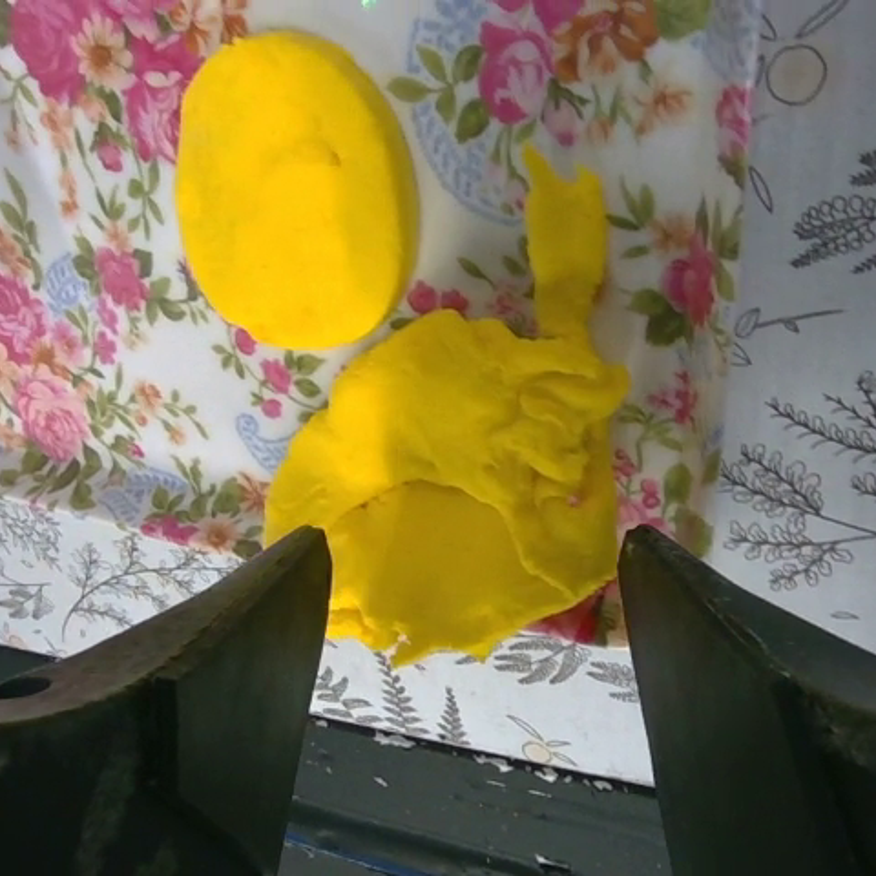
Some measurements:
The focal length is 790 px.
- Which border of the image, right or left, is nearer to the irregular yellow dough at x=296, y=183?
- left
- Which way should the wrist camera pan, left or right, to push the irregular yellow dough out of the image soonest?
- right
